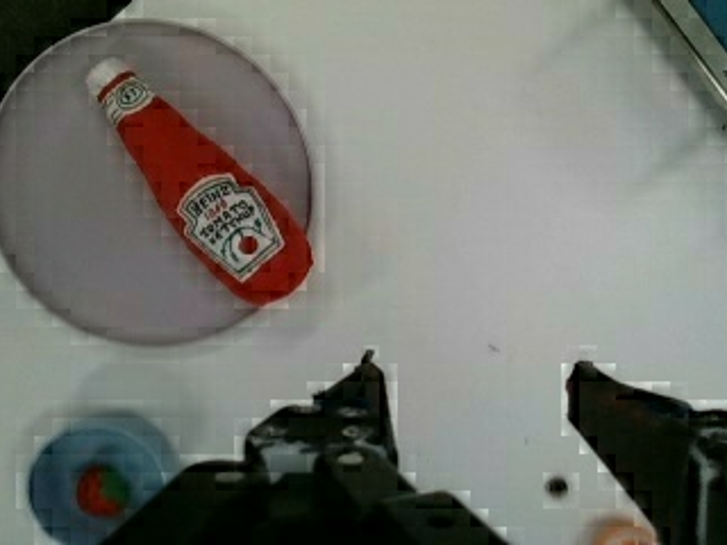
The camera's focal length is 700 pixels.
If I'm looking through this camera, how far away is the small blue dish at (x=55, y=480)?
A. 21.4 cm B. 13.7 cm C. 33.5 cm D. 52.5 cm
D.
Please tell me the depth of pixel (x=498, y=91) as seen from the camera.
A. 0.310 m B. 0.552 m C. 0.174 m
B.
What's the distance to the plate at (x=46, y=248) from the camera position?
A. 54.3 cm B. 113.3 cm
A.
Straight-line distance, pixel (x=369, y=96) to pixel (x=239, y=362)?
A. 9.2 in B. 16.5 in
A.
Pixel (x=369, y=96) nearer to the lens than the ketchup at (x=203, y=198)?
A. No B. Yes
A.
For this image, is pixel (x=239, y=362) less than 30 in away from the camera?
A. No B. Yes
B.
